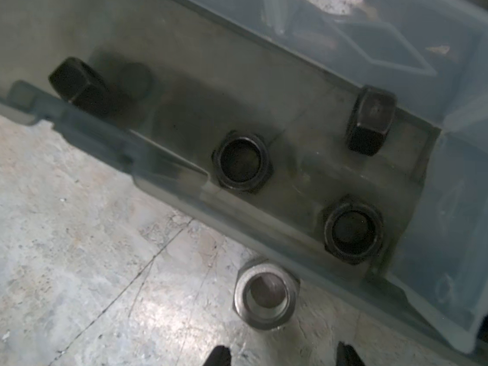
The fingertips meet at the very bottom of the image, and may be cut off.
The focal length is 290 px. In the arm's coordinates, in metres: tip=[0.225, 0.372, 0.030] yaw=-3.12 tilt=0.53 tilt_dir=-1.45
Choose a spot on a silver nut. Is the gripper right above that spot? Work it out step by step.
Silver nut: pixel (267, 286)
Spot straight below the gripper: (280, 332)
Error right in the picture ~ -0.006 m
Error up in the picture ~ 0.018 m
Picture right, in the arm's axes = (cos(yaw), sin(yaw)) = (cos(-3.12), sin(-3.12)) = (-1.000, -0.022)
Picture up, in the arm's axes = (-sin(yaw), cos(yaw)) = (0.022, -1.000)
Move = error right * picture right + error up * picture up = -0.006 * (-1.000, -0.022) + 0.018 * (0.022, -1.000) = (0.006, -0.018) m
Goal = tip + move = (0.225, 0.372) + (0.006, -0.018) = (0.231, 0.354) m
Length of the move = sqrt(0.006**2 + (-0.018)**2) = 0.019 m
Lined up (within 0.02 m)? 0.019 < 0.02, so yes
